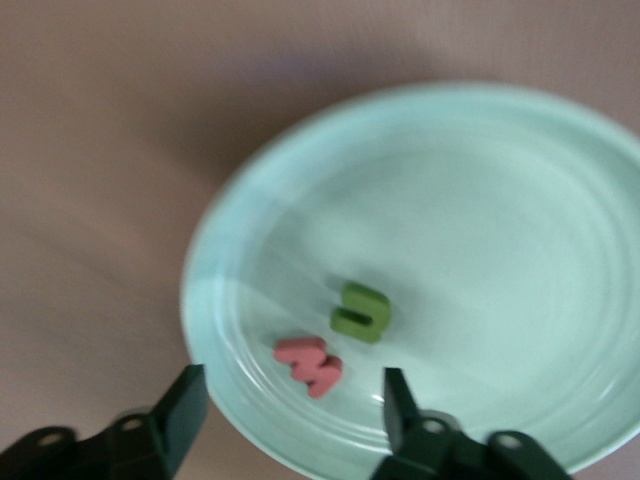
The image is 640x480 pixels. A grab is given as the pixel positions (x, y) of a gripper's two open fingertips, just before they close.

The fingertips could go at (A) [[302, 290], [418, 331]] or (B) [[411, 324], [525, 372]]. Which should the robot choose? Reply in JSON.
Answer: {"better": "A", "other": "misses"}

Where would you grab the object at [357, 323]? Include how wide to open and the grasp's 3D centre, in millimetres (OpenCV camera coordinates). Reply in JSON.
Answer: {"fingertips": [[312, 292], [410, 326]], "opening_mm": 46, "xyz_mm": [18, 31, 174]}

